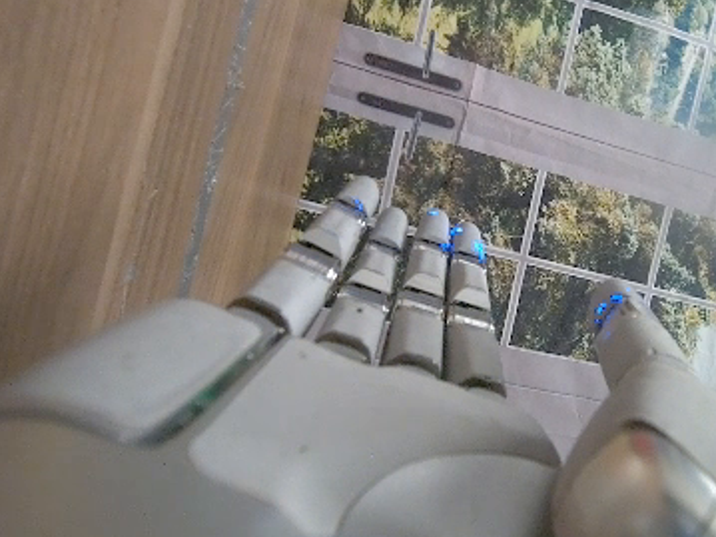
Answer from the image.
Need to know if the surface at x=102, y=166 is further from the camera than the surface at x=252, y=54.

no

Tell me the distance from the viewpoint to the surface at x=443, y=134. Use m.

0.575

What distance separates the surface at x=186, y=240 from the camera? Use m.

0.337

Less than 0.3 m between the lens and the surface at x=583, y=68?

no

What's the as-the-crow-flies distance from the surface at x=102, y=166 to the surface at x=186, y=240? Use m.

0.101

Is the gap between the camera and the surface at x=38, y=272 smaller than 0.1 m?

no

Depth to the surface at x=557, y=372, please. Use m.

0.588

